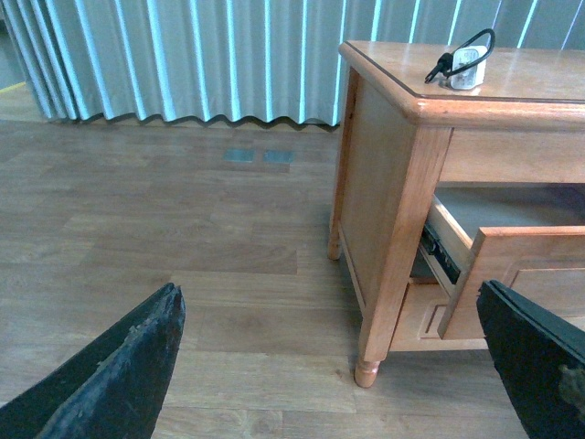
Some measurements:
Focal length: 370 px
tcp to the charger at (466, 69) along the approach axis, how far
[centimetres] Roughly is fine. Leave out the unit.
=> 30
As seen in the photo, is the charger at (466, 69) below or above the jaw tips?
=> above
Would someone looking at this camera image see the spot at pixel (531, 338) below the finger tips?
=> yes
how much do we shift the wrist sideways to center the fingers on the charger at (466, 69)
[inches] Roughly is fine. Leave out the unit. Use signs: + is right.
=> 6
